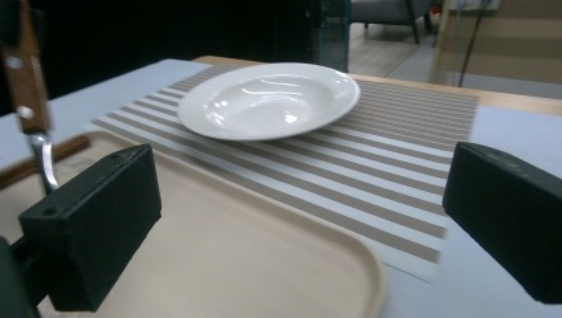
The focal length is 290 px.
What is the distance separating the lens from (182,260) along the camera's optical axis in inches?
7.88

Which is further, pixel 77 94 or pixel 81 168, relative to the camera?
pixel 77 94

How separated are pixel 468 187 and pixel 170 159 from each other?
266 mm

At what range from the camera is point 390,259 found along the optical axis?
191 mm

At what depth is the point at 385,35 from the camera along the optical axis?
3.381 meters

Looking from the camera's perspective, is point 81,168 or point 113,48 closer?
point 81,168

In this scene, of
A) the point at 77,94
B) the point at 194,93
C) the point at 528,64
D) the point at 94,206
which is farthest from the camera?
the point at 528,64

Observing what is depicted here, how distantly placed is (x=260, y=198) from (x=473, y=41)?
1.408m

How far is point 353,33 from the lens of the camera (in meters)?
3.551

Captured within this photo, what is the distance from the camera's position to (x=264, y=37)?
1.380 m

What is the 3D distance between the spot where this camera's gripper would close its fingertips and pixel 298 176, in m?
0.157

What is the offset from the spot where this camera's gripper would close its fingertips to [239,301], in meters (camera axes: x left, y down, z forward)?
(0.034, 0.079, 0.060)

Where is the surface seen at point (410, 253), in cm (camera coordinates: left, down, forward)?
(-8.7, 6.4, 19.2)

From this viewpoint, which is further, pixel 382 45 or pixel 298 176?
pixel 382 45

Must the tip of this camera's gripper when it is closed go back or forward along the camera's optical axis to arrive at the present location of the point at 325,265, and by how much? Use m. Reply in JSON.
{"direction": "forward", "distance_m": 0.074}

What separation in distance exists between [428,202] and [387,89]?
229 mm

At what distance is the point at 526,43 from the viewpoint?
1.143 m

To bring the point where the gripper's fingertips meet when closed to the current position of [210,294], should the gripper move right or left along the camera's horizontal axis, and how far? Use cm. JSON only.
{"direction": "left", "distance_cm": 5.2}

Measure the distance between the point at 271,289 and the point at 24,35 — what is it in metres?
0.203

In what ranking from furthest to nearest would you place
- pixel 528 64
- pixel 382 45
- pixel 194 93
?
pixel 382 45, pixel 528 64, pixel 194 93

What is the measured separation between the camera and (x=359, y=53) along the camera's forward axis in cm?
285.6

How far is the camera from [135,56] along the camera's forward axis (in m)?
0.956

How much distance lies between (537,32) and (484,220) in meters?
1.498

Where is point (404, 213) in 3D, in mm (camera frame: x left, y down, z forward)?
(-96, 43, 221)

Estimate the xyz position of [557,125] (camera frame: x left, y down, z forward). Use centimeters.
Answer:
(-29.1, -3.5, 30.1)

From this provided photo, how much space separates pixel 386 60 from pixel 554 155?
2629 mm

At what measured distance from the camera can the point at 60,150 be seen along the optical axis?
322 millimetres
